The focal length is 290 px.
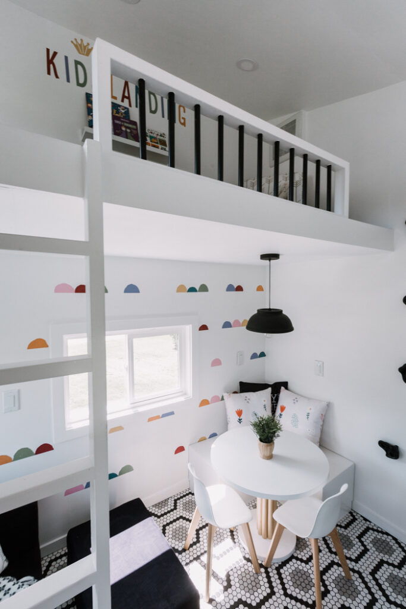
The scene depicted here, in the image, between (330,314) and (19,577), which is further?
(330,314)

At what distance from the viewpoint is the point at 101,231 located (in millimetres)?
803

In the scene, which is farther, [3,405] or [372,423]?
[372,423]

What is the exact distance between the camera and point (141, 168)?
0.93 metres

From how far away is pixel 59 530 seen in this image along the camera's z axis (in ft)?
6.86

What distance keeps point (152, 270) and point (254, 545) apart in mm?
2227

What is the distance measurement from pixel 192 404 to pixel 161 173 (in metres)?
2.23

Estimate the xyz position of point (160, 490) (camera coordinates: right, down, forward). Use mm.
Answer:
(-384, 1671, 2570)

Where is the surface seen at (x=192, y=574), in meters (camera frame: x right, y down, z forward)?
(-0.07, 1.77, 1.88)

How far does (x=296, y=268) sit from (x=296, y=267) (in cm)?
1

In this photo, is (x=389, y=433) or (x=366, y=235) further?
(x=389, y=433)

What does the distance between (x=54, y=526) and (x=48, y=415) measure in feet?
2.75

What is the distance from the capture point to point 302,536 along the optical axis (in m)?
1.74

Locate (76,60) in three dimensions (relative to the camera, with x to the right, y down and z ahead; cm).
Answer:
(-86, -165, 195)

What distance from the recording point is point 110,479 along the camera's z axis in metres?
2.32

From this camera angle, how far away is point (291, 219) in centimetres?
137

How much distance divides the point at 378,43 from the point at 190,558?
3507mm

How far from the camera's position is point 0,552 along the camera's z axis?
161cm

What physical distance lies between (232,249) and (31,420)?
69.1 inches

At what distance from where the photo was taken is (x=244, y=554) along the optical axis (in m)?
2.03

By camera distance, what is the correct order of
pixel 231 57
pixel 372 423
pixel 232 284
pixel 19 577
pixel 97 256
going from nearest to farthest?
pixel 97 256 < pixel 19 577 < pixel 231 57 < pixel 372 423 < pixel 232 284

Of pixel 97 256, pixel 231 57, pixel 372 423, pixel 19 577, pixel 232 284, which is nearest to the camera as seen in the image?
pixel 97 256

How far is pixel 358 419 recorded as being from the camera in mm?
2445
